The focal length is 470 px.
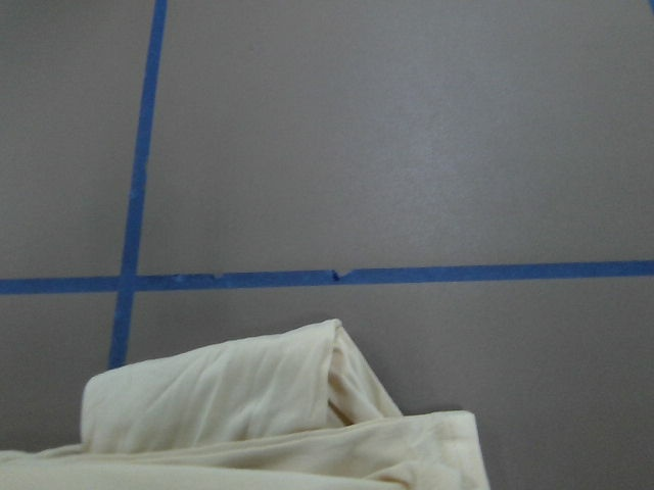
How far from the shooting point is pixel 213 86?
346mm

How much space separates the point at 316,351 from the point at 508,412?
11.0 cm

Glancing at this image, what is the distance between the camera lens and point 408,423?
250 millimetres

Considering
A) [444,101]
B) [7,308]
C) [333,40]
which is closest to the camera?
[7,308]

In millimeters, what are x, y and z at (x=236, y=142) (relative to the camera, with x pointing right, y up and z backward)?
(-63, 70, -327)

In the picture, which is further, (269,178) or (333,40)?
(333,40)

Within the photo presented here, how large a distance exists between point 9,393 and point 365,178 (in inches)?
9.63

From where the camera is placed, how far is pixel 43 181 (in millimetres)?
314

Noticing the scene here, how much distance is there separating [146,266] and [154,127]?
105 mm

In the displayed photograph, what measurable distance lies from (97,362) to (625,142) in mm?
369

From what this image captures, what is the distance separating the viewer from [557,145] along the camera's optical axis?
32.5 cm

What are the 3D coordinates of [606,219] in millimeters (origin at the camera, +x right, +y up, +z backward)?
(179, 15, -303)

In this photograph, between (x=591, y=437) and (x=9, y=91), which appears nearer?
(x=591, y=437)

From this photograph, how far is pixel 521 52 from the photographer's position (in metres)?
0.358

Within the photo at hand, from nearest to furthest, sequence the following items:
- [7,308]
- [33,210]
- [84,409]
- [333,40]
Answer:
1. [84,409]
2. [7,308]
3. [33,210]
4. [333,40]

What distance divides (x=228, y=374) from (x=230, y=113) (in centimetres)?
18.4

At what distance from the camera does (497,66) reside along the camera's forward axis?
0.353 metres

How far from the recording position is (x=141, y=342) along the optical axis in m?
0.272

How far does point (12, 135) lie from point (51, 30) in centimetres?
9.9

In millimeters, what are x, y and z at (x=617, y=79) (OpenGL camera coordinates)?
(214, 122, -348)

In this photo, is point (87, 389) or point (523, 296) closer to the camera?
point (87, 389)

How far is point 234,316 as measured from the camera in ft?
0.912

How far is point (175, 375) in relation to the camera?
25.2 cm
